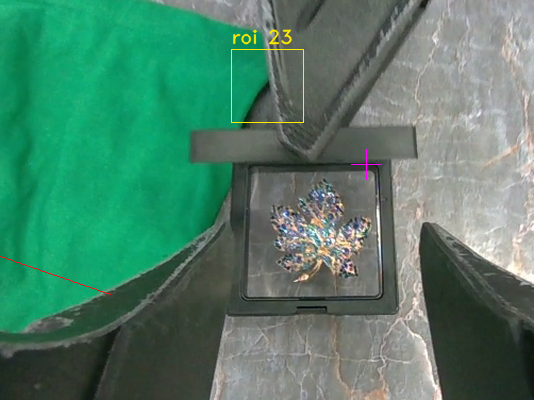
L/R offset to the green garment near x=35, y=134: left 0.16 meters
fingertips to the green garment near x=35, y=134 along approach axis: 0.10 meters
